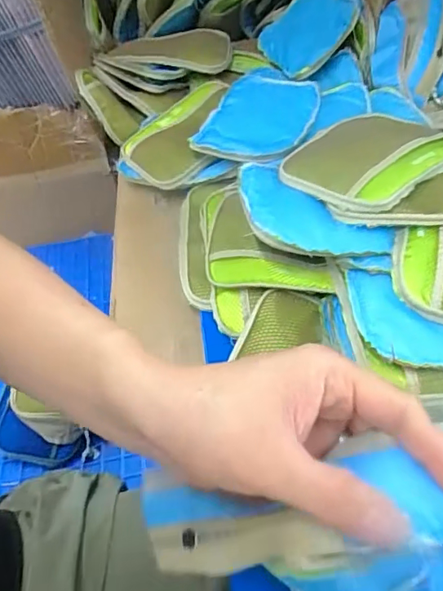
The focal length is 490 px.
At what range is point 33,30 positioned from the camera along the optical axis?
2.463ft

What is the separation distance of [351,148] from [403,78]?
162mm

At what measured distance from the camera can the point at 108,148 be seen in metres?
0.932

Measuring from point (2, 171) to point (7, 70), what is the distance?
213 mm

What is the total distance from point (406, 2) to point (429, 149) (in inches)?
13.91

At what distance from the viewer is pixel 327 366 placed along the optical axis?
9.26 inches

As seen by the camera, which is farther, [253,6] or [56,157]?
[56,157]

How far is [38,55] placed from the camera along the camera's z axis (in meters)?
0.793

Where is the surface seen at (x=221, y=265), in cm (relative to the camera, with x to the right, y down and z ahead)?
(0.0, -3.1, 48.0)

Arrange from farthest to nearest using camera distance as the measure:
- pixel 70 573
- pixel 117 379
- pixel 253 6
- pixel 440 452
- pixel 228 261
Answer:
pixel 253 6 → pixel 228 261 → pixel 70 573 → pixel 117 379 → pixel 440 452

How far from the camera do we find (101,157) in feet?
3.097

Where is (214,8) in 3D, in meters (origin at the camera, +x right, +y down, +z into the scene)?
(-0.013, -0.482, 0.766)

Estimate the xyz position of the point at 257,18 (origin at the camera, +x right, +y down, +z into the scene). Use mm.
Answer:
(67, -523, 858)

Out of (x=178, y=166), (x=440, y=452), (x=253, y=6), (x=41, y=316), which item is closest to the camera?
(x=440, y=452)

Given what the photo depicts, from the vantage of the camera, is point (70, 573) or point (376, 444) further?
point (70, 573)

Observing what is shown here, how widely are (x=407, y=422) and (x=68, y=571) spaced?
28.7 centimetres

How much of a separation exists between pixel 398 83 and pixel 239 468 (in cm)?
54.7

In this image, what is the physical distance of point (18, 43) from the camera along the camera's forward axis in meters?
0.770

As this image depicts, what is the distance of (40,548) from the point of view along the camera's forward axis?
1.305ft

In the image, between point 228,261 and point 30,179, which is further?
point 30,179

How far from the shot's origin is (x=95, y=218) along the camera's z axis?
3.428 ft

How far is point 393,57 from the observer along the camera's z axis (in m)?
0.602

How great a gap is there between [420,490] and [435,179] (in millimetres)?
325
